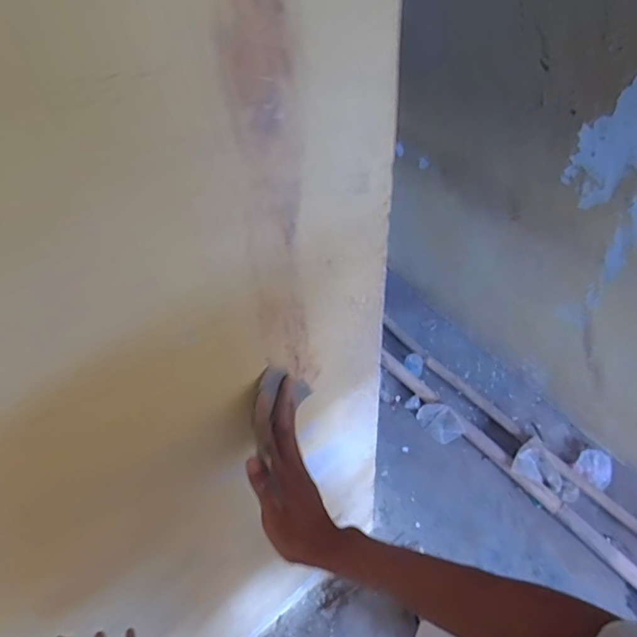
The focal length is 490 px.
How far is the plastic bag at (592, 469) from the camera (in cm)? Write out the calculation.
Opposite edges: (577, 458), (611, 481)
Actual span ≈ 13.4 cm
Span in pixels = √((611 − 577)² + (481 − 458)²) = 41 px
Depth = focal length × actual span ÷ span in pixels = 490 × 13.4 ÷ 41 = 160.1 cm
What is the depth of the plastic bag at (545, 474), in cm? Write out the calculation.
Opposite edges: (524, 443), (571, 503)
Actual span ≈ 24.3 cm
Span in pixels = √((571 − 524)² + (503 − 443)²) = 76 px
Depth = focal length × actual span ÷ span in pixels = 490 × 24.3 ÷ 76 = 156.7 cm
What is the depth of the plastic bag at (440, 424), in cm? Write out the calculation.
Opposite edges: (423, 404), (458, 438)
Actual span ≈ 16.8 cm
Span in pixels = √((458 − 423)² + (438 − 404)²) = 49 px
Depth = focal length × actual span ÷ span in pixels = 490 × 16.8 ÷ 49 = 168.0 cm
